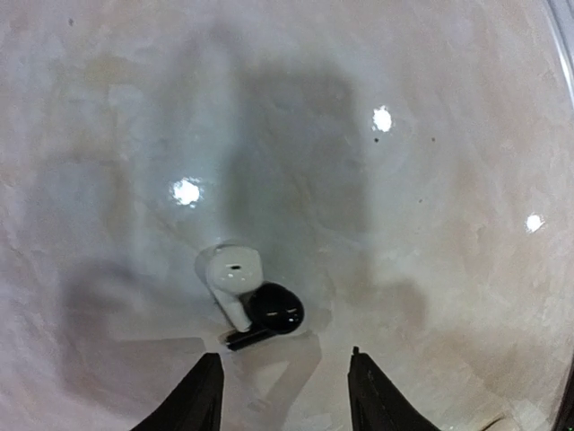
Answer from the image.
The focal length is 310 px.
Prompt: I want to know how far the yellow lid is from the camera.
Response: I can't find the yellow lid in this picture.

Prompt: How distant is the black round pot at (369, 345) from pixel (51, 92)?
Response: I can't see the black round pot here.

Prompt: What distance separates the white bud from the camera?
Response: 93 millimetres

